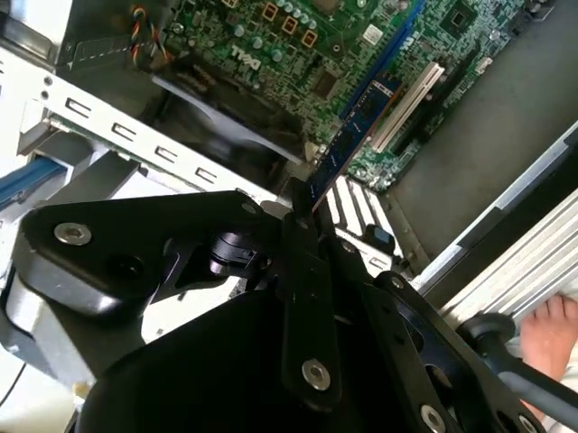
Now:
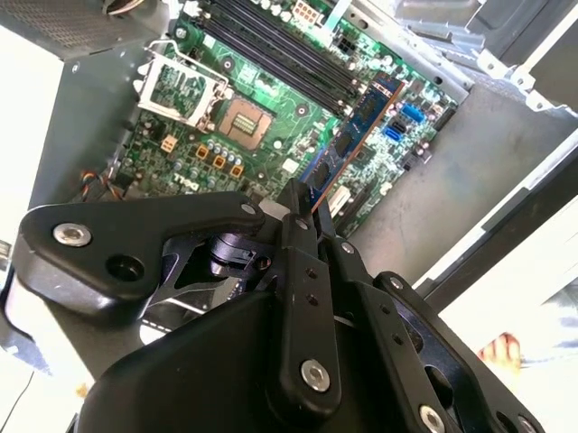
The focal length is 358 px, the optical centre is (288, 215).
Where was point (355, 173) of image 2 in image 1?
[448, 45]
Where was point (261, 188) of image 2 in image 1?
[334, 67]
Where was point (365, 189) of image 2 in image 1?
[459, 67]
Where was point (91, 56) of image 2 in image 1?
out of view
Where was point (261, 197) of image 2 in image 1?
[335, 77]
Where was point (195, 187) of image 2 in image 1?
[256, 65]
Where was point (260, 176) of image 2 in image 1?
[335, 49]
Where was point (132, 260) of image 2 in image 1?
on the gripper
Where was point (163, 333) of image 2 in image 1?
[250, 182]
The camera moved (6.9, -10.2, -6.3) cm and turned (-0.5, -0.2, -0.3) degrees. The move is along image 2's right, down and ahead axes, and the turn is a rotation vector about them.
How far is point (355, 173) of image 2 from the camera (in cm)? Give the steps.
Same point in image 1: (448, 45)
Lens distortion: small
Corrected for the turn = (448, 45) rotated by (0.5, 0.2, 0.3) degrees = (451, 42)
Shift in y = 42 - 173 = -131 px
Pixels from centre = 42 - 215 = -173 px
Depth = (focal length * move down - pixels from centre * move ahead) / shift = (358 * (-10.2) - (-173) * (-6.3)) / (-131) = (-3651.6 - 1089.9) / (-131) = -4741.5 / (-131) = 36.2 cm
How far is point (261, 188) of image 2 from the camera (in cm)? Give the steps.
Same point in image 1: (334, 67)
Lens distortion: small
Corrected for the turn = (334, 67) rotated by (0.5, 0.2, 0.3) degrees = (336, 64)
Shift in y = 64 - 188 = -124 px
Pixels from centre = 64 - 215 = -151 px
Depth = (focal length * move down - pixels from centre * move ahead) / shift = (358 * (-10.2) - (-151) * (-6.3)) / (-124) = (-3651.6 - 951.3) / (-124) = -4602.9 / (-124) = 37.1 cm
